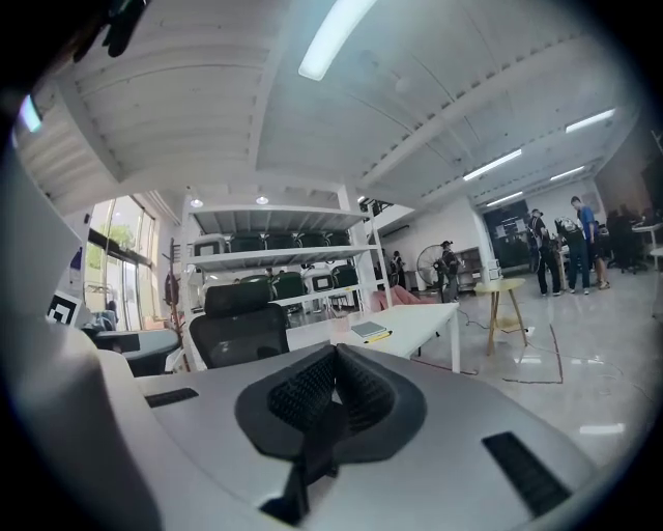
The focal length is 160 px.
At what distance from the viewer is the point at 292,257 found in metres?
1.729

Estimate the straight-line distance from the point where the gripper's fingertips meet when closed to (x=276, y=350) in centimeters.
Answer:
92.6

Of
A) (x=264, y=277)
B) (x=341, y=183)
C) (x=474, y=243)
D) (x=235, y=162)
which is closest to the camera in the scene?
(x=264, y=277)

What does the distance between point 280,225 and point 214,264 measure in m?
0.911

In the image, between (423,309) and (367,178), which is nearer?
(423,309)

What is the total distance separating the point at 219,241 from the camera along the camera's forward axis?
1241mm

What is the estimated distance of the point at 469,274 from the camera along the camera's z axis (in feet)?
13.464

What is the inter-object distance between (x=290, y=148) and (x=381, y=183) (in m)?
2.116

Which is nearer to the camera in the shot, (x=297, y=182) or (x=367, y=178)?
(x=297, y=182)

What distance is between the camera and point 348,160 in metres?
2.343

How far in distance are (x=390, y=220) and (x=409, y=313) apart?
4.595m

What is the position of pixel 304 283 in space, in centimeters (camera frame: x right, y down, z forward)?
(-30.4, 17.7, 163.1)

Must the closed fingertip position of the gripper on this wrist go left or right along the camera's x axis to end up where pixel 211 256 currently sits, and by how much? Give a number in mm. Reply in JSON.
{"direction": "left", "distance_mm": 976}

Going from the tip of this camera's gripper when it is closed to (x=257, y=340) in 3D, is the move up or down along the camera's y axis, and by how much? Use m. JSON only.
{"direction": "down", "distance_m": 0.372}

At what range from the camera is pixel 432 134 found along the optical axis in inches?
61.96

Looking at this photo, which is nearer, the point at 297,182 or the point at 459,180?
the point at 297,182

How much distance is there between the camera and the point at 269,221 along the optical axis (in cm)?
170.6

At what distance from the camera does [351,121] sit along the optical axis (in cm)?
159.5

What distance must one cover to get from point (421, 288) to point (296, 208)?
5.702 metres

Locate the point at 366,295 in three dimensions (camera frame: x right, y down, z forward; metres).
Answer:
(0.528, 0.445, 2.419)

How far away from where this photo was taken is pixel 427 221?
16.517ft

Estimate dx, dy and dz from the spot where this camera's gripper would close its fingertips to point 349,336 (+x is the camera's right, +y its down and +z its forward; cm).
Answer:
(11.4, 38.9, 83.6)

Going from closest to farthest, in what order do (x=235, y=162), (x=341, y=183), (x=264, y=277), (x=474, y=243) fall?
(x=264, y=277), (x=235, y=162), (x=341, y=183), (x=474, y=243)

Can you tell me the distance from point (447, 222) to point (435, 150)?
309.3 centimetres

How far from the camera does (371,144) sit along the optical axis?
203.6 cm

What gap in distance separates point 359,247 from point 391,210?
12.932 feet

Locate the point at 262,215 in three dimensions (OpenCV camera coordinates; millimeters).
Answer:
(-735, -542, 1514)
